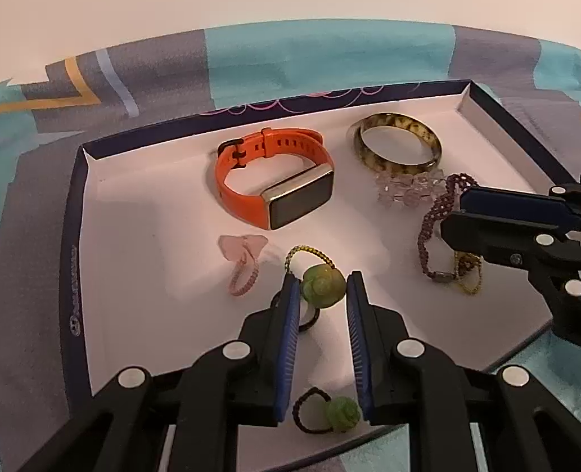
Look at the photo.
pixel (210,177) range from camera (centimetres) = 19.9
pixel (145,9) z-depth (centimetres) = 21.6
viewer distance to pixel (235,272) (centimetres) = 16.5
est. distance pixel (399,60) to pixel (247,38) (centimetres) = 15.0
pixel (247,38) depth estimate (centimetres) = 24.9
